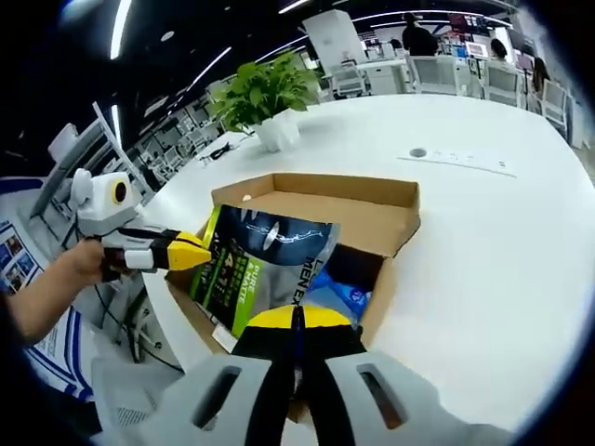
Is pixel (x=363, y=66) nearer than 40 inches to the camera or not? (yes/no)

No

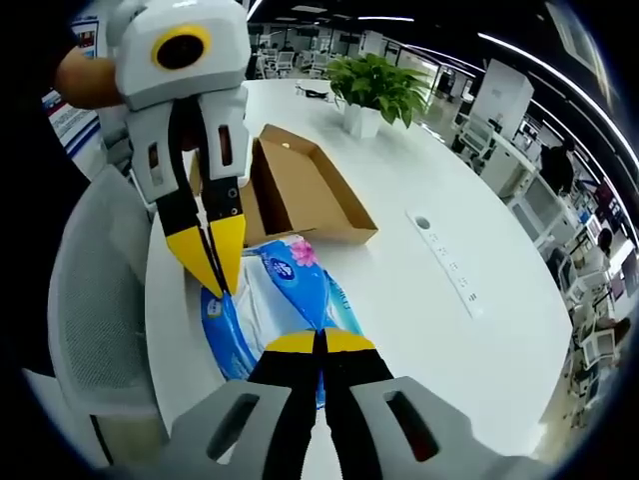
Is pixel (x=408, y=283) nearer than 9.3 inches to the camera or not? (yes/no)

No

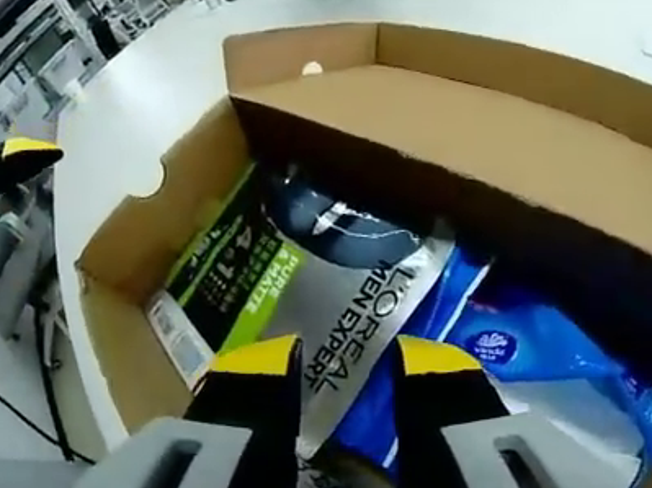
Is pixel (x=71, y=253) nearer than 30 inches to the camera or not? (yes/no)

Yes

